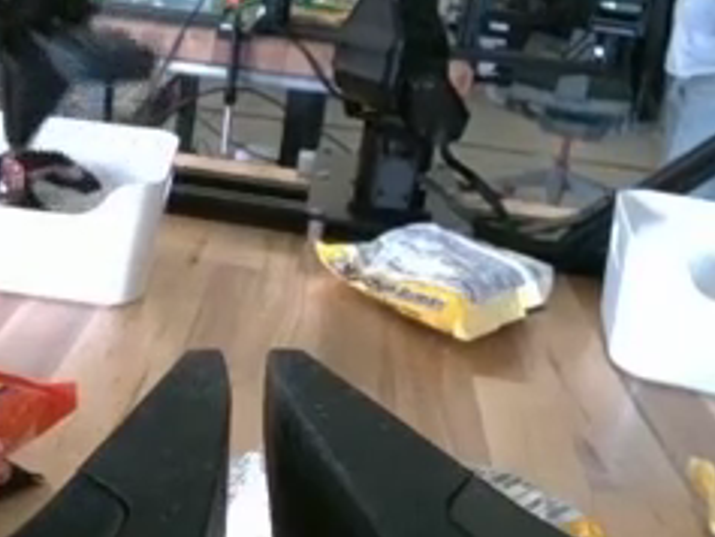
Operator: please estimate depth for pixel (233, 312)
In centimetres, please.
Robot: Close to 61.2cm.
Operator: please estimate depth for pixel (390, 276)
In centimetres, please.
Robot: Close to 64.6cm.
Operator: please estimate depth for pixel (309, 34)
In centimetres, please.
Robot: Close to 182.4cm.
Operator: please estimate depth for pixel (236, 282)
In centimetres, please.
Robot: Close to 66.1cm.
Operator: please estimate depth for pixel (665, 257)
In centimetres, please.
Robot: Close to 60.3cm.
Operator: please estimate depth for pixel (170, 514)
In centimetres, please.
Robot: Close to 6.7cm.
